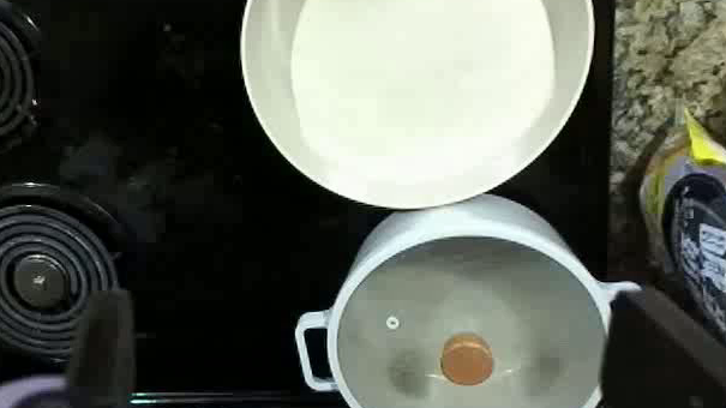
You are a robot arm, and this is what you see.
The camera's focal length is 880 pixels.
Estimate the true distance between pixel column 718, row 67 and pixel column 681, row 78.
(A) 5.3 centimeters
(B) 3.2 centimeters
(B) 3.2 centimeters

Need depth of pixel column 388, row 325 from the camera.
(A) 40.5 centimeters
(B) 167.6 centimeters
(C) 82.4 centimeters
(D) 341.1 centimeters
(C) 82.4 centimeters

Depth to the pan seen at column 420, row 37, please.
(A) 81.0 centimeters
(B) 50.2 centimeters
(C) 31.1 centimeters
(A) 81.0 centimeters

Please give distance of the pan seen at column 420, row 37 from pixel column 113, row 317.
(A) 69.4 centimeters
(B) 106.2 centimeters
(A) 69.4 centimeters

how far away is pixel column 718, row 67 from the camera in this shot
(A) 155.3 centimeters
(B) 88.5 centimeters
(B) 88.5 centimeters

